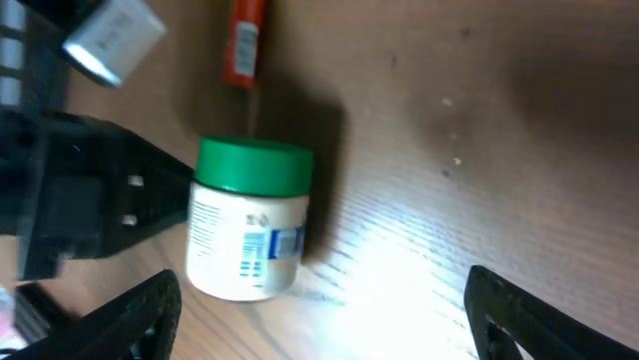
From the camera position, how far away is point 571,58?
0.14m

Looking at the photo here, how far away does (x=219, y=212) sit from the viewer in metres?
0.16

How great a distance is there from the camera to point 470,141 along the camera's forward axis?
0.538ft

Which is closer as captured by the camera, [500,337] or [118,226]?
[500,337]

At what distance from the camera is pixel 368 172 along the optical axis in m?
0.19

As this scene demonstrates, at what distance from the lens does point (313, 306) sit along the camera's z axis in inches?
8.58

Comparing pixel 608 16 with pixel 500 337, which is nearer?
pixel 500 337

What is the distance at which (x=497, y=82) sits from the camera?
0.513 feet

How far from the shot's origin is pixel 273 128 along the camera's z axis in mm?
224

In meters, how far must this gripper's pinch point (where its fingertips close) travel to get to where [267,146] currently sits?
0.10

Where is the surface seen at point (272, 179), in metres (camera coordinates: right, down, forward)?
(-0.022, 0.000, 0.164)

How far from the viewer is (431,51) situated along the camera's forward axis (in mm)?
170

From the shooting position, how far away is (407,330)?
0.19m

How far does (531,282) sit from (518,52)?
11.0 cm

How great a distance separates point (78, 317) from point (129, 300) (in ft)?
1.36

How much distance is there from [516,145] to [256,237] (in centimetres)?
13.5

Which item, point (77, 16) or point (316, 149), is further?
point (316, 149)

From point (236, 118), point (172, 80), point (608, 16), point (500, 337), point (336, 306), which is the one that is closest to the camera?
point (500, 337)

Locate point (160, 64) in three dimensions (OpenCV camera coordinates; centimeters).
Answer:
(-13.6, -9.9, 27.9)

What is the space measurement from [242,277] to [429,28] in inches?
6.42

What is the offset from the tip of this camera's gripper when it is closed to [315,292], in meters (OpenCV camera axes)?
(-0.001, 0.041, 0.121)

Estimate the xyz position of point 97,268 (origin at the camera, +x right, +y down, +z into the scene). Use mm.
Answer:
(-242, 99, 354)

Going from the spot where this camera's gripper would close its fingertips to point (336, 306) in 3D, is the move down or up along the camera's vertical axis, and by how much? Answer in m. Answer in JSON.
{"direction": "down", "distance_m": 0.048}

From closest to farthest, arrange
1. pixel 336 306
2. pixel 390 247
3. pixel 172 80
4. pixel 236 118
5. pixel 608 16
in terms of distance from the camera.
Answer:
pixel 608 16
pixel 390 247
pixel 336 306
pixel 236 118
pixel 172 80

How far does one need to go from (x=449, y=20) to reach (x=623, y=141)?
0.09 meters

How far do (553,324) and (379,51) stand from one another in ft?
0.52

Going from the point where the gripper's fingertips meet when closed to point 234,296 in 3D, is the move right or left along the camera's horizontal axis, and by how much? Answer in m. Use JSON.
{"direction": "left", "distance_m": 0.043}
